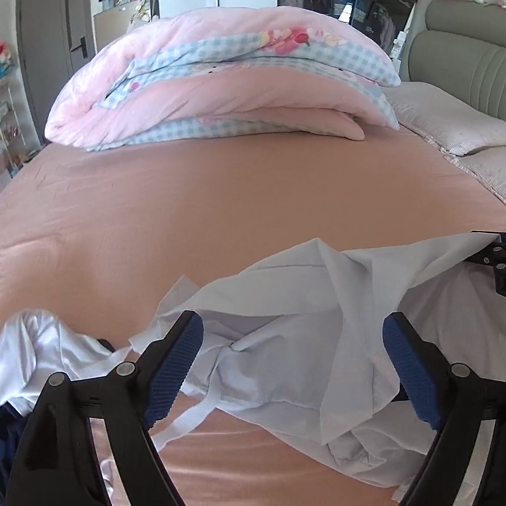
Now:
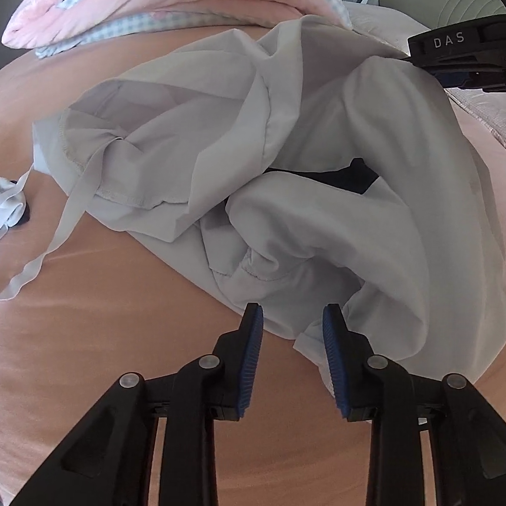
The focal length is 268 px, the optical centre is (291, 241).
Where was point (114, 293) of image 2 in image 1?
[248, 467]
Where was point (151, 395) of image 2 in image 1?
on the gripper
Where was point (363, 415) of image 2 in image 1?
on the gripper
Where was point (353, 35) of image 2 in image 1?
[447, 266]
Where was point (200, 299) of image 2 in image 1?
[320, 469]
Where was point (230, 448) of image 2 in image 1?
out of view
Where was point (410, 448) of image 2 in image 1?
on the gripper
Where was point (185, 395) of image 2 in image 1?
on the gripper
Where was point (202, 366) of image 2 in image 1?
on the gripper
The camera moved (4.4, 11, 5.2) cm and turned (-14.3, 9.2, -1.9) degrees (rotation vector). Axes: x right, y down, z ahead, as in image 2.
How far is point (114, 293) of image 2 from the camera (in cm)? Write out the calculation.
In image 1: (248, 467)
Lens distortion: too large to triangulate
Depth by eye ≈ 14.5 cm
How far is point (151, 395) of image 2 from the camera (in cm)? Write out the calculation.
In image 1: it moves with the camera, so can't triangulate
Depth by eye ≈ 6.4 cm
